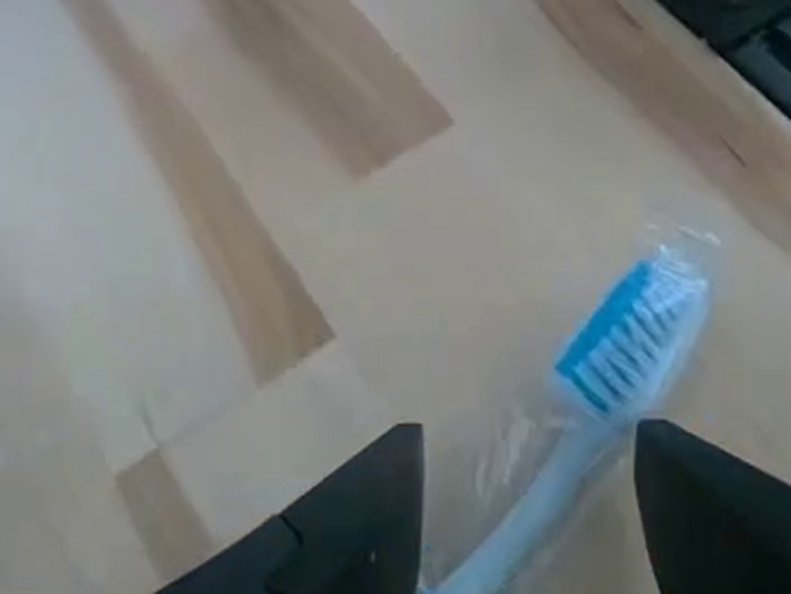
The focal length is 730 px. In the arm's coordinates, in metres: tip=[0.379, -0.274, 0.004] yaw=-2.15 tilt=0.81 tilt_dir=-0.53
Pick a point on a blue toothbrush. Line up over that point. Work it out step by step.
Blue toothbrush: pixel (612, 355)
Going straight down, the gripper lands at: (535, 458)
Gap right in the image ≈ 0.012 m
Gap up in the image ≈ 0.014 m
Image right, in the arm's axes = (cos(yaw), sin(yaw)) = (cos(-2.15), sin(-2.15)) = (-0.547, -0.837)
Image up, in the arm's axes = (-sin(yaw), cos(yaw)) = (0.837, -0.547)
Move = gap right × image right + gap up × image up = 0.012 × (-0.547, -0.837) + 0.014 × (0.837, -0.547) = (0.005, -0.018) m
New position = tip + move = (0.379, -0.274) + (0.005, -0.018) = (0.384, -0.292) m
Length of the move = √(0.005² + (-0.018)²) = 0.019 m
Lined up to begin with (within 0.02 m)? 0.019 < 0.02, so yes
